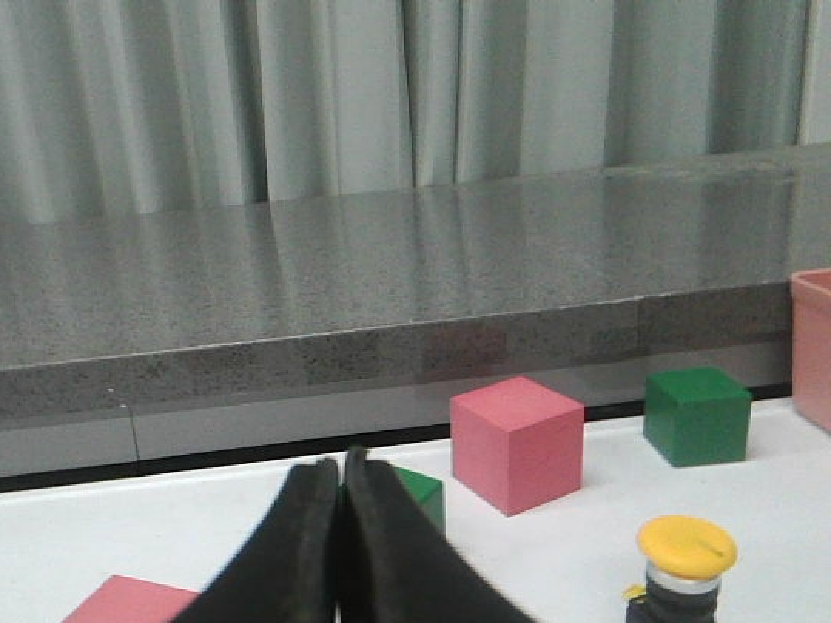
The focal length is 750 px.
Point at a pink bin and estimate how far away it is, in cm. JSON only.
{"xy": [808, 401], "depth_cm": 53.9}
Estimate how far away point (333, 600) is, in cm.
9.7
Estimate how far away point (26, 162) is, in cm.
109.7
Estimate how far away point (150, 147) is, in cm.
110.6
